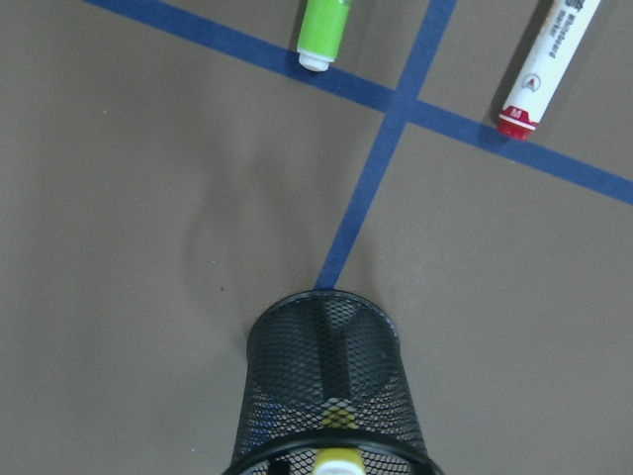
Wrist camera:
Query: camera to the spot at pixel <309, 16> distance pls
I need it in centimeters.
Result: 17.3 centimeters
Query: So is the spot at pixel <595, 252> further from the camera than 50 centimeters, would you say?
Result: no
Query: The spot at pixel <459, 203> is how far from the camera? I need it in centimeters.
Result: 21.5 centimeters
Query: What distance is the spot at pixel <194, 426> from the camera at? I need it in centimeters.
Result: 27.0 centimeters
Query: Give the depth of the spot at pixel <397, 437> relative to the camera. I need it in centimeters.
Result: 16.9 centimeters
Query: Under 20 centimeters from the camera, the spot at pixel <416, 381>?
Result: no
